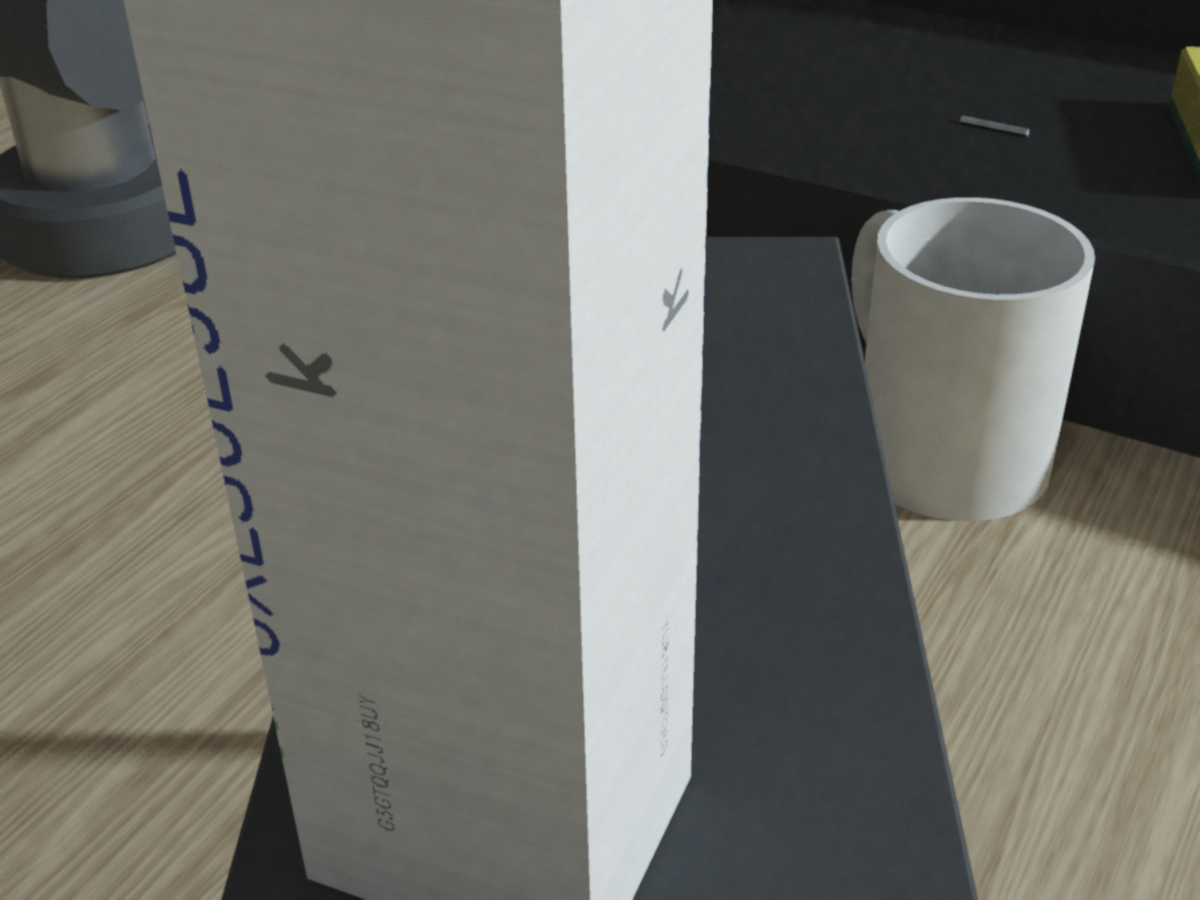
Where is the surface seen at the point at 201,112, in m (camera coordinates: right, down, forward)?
(-0.038, -0.033, 0.143)

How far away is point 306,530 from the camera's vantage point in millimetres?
172

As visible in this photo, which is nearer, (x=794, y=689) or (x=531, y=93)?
(x=531, y=93)

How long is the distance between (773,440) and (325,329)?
163mm

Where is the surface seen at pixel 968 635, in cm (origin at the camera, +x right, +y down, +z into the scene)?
(11.9, 6.0, 47.9)

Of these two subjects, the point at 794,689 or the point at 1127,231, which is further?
the point at 1127,231

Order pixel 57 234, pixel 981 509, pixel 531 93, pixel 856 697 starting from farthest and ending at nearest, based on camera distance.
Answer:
pixel 57 234 → pixel 981 509 → pixel 856 697 → pixel 531 93

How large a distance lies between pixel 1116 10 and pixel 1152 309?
40.9 cm

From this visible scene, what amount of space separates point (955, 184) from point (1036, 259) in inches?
8.49

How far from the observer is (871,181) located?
2.419 feet

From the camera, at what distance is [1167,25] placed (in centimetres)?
85.9

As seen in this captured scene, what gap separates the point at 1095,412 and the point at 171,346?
14.84 inches

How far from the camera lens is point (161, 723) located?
454mm

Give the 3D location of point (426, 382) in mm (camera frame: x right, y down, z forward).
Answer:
(-18, -7, 151)

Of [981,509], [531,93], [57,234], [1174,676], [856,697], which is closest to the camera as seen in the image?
[531,93]

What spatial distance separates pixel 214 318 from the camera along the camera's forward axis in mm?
158

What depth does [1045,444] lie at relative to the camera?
1.699ft

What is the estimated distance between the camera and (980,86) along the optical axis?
83.1cm

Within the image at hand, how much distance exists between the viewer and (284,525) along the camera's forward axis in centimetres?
17.3

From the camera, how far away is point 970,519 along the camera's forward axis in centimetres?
52.5

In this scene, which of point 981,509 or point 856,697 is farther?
point 981,509

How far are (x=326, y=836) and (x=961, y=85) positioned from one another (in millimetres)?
718

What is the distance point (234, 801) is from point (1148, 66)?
2.217 feet
